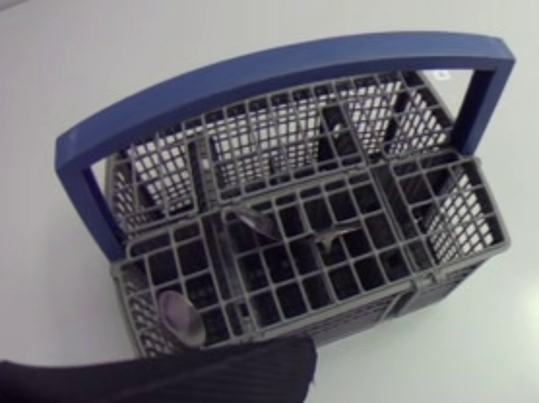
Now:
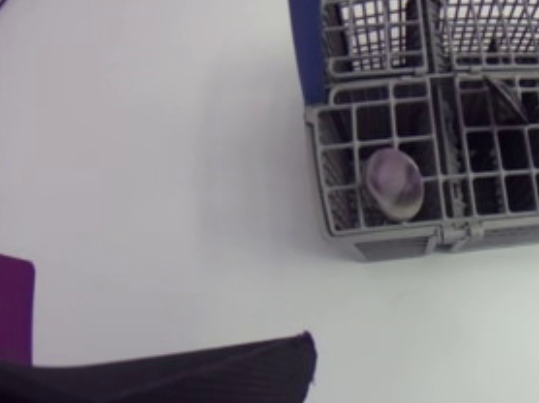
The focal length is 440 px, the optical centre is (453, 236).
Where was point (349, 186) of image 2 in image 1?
[153, 326]
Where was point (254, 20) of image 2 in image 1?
hidden
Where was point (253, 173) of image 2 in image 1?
[100, 324]
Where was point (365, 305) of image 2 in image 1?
out of view
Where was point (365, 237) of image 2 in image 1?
hidden
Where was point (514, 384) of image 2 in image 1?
out of view
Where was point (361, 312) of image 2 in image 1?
out of view
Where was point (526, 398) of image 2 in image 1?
out of view
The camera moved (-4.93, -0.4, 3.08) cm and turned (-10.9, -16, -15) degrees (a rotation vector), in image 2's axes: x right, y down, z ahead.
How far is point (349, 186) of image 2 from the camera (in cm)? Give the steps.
Same point in image 1: (153, 326)
Lens distortion: too large to triangulate
Depth: about 18.4 cm
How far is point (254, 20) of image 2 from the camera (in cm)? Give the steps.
Same point in image 1: hidden, so can't triangulate
Depth: about 31.8 cm
